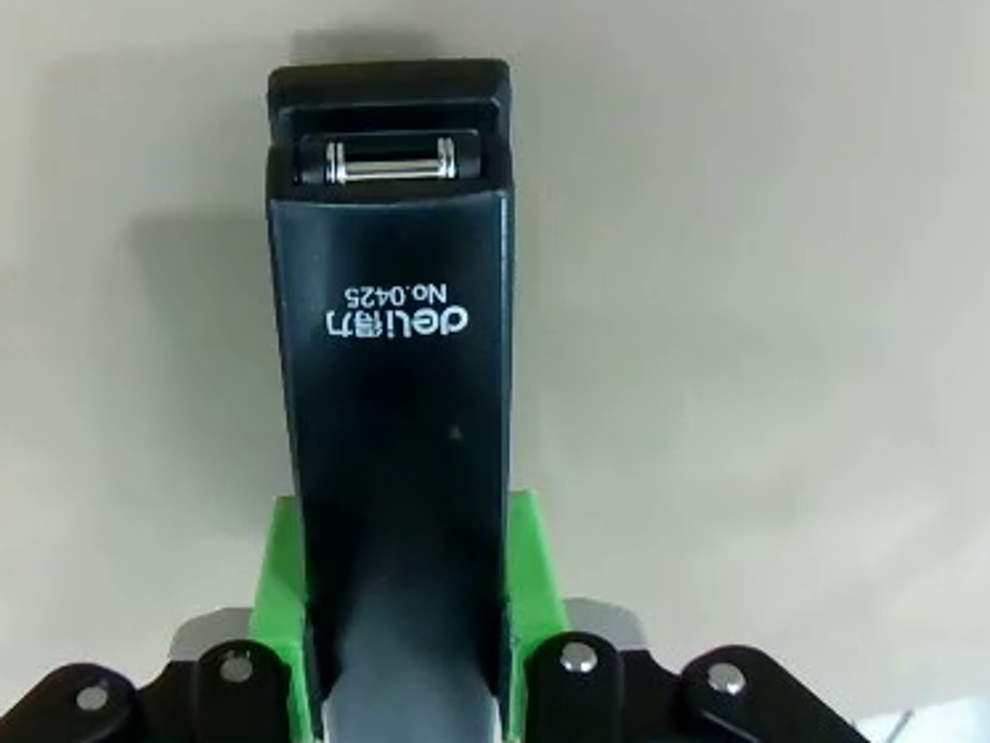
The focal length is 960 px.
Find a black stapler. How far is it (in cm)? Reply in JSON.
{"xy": [396, 423], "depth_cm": 11.5}
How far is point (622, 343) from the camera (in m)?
0.17
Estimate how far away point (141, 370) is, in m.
0.18
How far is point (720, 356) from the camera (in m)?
0.17
